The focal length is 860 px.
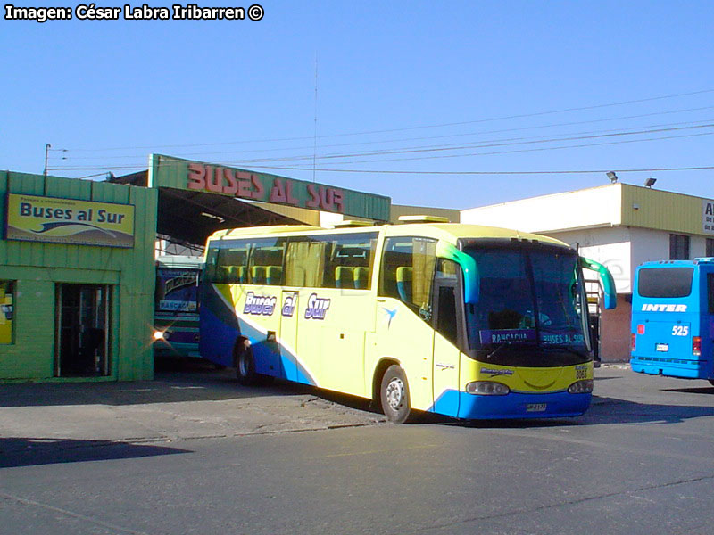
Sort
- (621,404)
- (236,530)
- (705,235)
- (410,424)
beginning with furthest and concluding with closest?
1. (705,235)
2. (621,404)
3. (410,424)
4. (236,530)

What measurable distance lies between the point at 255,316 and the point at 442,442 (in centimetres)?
813

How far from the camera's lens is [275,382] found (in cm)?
2016

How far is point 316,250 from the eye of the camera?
656 inches

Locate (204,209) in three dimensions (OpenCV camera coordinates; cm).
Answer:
(-435, -165, 2464)

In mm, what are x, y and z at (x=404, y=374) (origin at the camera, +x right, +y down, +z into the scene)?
(762, 1717, 13750)

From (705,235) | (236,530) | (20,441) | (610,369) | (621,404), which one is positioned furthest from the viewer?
(705,235)

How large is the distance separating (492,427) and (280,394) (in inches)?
215

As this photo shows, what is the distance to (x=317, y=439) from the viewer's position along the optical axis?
38.7 ft

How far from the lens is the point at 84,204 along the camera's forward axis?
17.8m

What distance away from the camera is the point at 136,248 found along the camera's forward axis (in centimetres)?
1875

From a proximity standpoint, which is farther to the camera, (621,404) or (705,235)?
(705,235)

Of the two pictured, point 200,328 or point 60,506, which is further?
point 200,328

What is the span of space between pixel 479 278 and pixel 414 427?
8.32 ft

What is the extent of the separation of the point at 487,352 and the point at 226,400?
567 centimetres

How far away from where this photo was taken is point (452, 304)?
1280 centimetres

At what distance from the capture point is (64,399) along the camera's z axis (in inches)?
603

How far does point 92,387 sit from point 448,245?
330 inches

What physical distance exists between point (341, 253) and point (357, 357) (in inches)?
78.8

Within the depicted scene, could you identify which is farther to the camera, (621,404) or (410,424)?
(621,404)

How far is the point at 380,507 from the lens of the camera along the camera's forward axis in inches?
293

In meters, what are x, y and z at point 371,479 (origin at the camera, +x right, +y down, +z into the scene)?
(0.15, 2.14, 8.70)

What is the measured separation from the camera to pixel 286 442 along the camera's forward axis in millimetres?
11453
